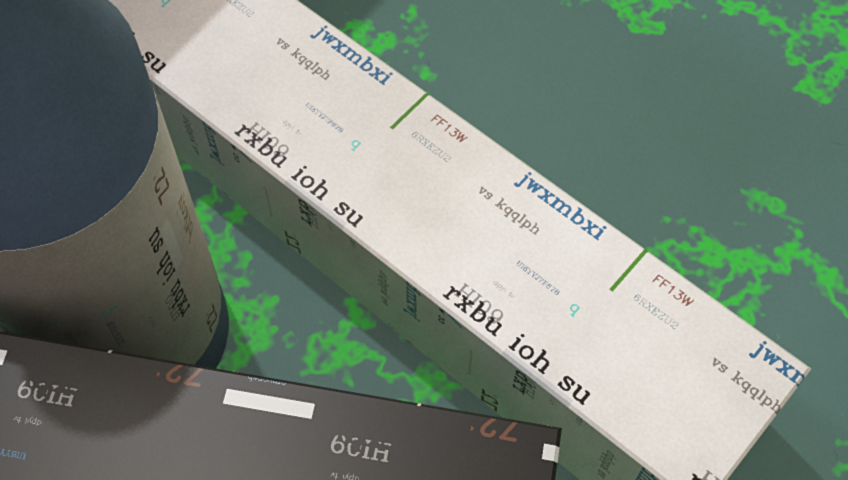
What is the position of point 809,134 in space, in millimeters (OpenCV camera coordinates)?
(112, -31, 346)

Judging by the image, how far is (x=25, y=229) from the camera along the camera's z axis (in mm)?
213

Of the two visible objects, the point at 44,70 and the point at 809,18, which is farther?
the point at 809,18

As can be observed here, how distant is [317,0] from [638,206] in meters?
0.12

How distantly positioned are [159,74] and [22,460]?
123 millimetres

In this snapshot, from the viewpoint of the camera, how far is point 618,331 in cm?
27.5

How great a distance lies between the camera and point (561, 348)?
27.3 centimetres

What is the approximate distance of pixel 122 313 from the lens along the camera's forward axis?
25.3cm

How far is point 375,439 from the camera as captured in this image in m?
0.22

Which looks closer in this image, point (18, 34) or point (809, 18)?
point (18, 34)

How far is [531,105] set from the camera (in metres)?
0.35

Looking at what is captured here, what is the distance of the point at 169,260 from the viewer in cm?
25.4

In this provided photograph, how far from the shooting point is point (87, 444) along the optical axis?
8.65 inches

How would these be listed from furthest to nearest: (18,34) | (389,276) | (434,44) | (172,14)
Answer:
(434,44), (172,14), (389,276), (18,34)

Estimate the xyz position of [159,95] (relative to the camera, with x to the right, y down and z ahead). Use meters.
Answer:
(-0.070, -0.038, 0.313)

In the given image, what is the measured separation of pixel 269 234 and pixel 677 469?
13.1cm

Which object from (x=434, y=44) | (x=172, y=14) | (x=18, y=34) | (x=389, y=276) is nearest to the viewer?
(x=18, y=34)

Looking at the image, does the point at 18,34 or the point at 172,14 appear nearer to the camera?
the point at 18,34

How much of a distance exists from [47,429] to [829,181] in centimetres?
22.6

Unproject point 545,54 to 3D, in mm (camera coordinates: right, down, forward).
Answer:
(37, -56, 359)

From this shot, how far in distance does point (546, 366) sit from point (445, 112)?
73 mm

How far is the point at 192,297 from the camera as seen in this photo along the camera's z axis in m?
0.28
